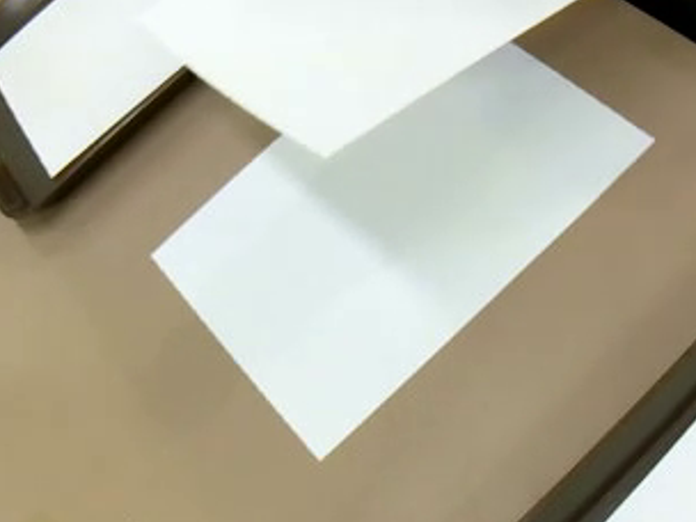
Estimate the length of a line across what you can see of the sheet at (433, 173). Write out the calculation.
Physical size ≈ 29.2 cm
Edges: (235, 358), (547, 69)
Size in the image = √((547 - 235)² + (358 - 69)²) = 425 px
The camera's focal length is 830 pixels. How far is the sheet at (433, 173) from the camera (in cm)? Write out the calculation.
Depth = focal length · physical size / size in the image = 830 · 29.2 / 425 = 57.0 cm
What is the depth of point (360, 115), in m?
0.39
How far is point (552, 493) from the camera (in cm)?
43.0
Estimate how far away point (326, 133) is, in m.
0.39
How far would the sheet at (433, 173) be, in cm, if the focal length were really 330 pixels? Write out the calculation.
Depth = focal length · physical size / size in the image = 330 · 29.2 / 425 = 22.7 cm
